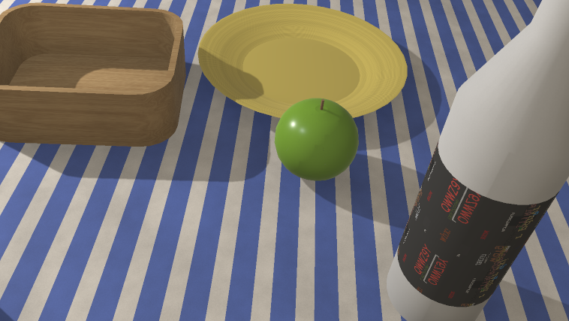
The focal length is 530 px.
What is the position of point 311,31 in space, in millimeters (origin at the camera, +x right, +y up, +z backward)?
(35, 168, -697)

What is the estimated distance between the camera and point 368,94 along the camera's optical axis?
1.980ft

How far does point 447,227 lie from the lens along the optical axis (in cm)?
33.5

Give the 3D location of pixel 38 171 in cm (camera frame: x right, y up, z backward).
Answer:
(-22.9, -1.0, -49.3)

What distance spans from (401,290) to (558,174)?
158mm

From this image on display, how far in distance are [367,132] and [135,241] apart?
26.8 centimetres

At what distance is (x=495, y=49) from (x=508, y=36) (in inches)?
1.83

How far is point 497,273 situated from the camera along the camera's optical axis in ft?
1.161

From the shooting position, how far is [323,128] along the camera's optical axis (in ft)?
1.523

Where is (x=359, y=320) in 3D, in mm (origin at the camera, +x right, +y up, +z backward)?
(58, -123, -409)

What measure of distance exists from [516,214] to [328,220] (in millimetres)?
196

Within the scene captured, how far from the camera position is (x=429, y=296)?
0.380 metres

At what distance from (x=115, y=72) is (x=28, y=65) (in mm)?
99

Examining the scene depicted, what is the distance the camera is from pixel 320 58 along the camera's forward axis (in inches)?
26.03

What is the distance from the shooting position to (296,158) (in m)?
0.472

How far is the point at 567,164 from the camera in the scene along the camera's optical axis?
28.5cm

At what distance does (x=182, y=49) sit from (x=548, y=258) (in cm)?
41.5

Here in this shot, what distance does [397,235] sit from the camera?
1.549 ft
